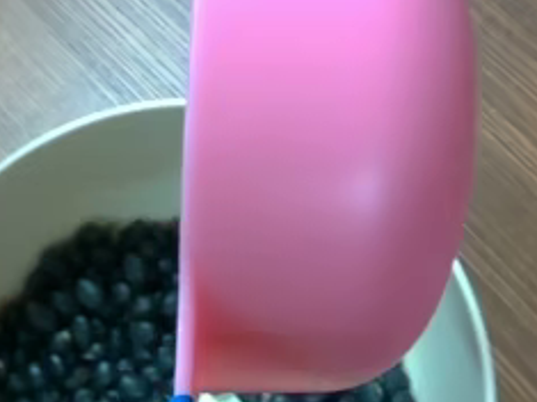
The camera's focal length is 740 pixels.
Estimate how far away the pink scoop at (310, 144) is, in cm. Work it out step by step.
True size ≈ 3.9 cm
Endpoints: (185, 139), (473, 152)
Size in the image = √((473 − 185)² + (152 − 139)²) = 288 px
Depth = focal length × true size / size in the image = 740 × 3.9 / 288 = 10.0 cm
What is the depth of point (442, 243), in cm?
9.9
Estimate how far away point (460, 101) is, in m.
0.097
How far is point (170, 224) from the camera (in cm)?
25.9
